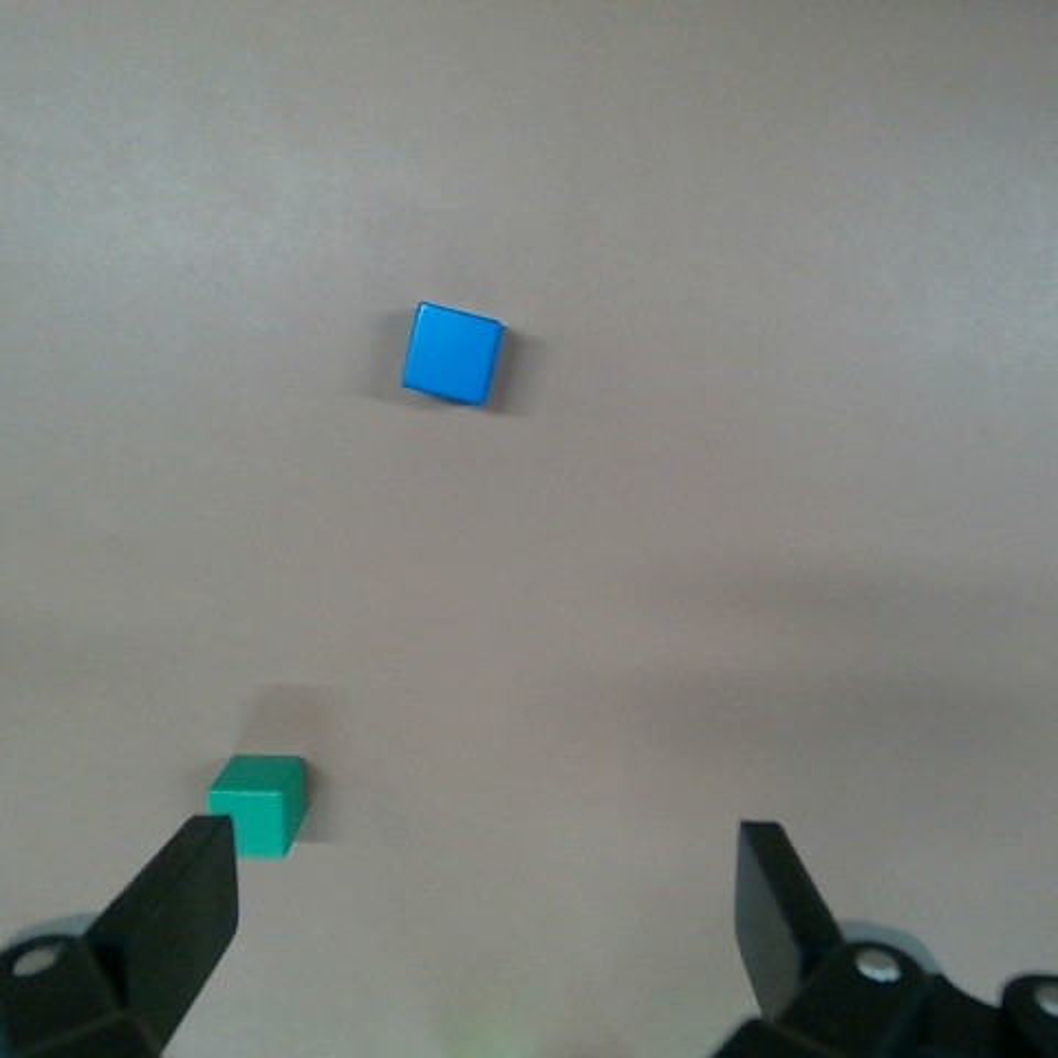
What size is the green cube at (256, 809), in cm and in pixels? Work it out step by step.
Actual size ≈ 6.5 cm
Edges: (256, 757), (256, 856)
Size in pixels = 856 − 757 = 99 px
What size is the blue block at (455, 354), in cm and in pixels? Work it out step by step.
Actual size ≈ 5.1 cm
Edges: (408, 343), (494, 364)
Size in pixels = √((494 − 408)² + (364 − 343)²) = 89 px
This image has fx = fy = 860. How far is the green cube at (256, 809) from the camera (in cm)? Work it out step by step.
Distance = focal length × actual size / size in pixels = 860 × 6.5 / 99 = 56.5 cm
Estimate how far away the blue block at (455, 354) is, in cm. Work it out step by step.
Distance = focal length × actual size / size in pixels = 860 × 5.1 / 89 = 49.3 cm
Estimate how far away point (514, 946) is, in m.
0.64
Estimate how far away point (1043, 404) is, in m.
0.56
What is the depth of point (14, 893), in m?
0.61
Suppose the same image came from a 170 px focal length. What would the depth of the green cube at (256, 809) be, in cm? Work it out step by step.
Distance = focal length × actual size / size in pixels = 170 × 6.5 / 99 = 11.2 cm
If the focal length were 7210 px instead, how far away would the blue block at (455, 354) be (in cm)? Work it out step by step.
Distance = focal length × actual size / size in pixels = 7210 × 5.1 / 89 = 413.2 cm
